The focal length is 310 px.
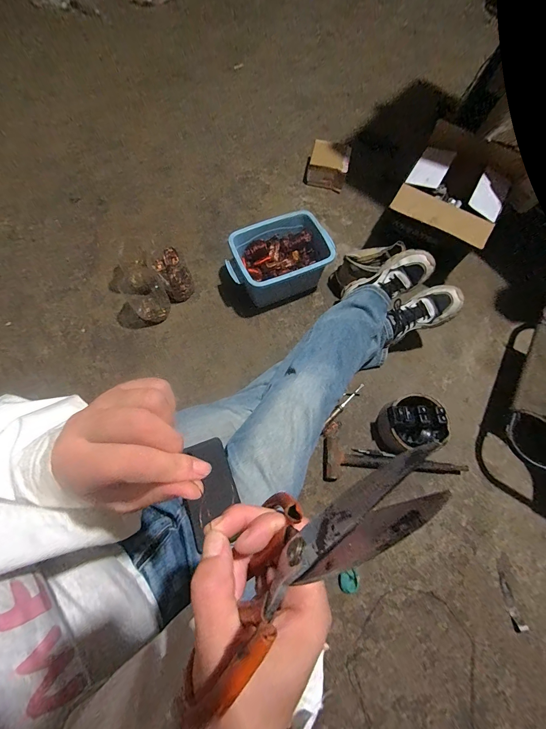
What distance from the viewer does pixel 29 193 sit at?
1103 mm

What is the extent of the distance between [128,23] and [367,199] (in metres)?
1.421

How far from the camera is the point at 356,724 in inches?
24.23

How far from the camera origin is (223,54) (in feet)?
4.216

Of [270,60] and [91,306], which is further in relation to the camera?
[270,60]

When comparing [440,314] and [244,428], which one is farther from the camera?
[440,314]

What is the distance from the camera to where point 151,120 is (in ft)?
4.033

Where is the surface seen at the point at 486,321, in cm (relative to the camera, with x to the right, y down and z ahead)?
(62.0, -12.4, 89.0)

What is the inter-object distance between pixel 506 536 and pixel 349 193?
3.486 ft

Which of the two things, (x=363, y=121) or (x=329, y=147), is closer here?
(x=329, y=147)

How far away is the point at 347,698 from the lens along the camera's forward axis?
24.73 inches

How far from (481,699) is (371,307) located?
0.834m

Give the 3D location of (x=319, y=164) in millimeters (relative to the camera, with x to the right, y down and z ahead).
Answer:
(155, -665, 1023)

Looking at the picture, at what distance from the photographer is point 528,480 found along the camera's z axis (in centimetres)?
73.1

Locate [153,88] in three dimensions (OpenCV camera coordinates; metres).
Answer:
(-0.505, -1.164, 1.296)

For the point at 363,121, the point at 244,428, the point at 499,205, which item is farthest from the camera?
the point at 363,121

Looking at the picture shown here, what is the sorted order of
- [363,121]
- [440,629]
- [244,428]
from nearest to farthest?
[244,428] < [440,629] < [363,121]

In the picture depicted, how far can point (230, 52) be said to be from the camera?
1275 millimetres

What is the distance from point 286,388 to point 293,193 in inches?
31.93

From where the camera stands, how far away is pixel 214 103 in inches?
49.97

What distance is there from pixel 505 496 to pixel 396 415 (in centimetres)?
34.8

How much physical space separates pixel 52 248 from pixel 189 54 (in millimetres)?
1036

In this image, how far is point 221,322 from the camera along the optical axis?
950mm
